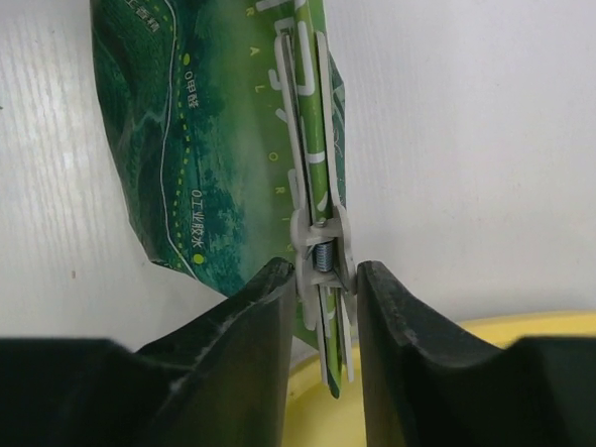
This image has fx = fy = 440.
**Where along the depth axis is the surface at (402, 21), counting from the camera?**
It's roughly 325 millimetres from the lens.

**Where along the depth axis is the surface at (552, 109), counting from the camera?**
It's roughly 359 millimetres from the lens.

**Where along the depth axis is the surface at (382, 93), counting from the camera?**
It's roughly 324 millimetres from the lens.

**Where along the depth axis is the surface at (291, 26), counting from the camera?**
It's roughly 132 millimetres from the lens.

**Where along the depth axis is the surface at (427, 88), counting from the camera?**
It's roughly 332 millimetres from the lens.

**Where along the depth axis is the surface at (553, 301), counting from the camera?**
It's roughly 370 millimetres from the lens.

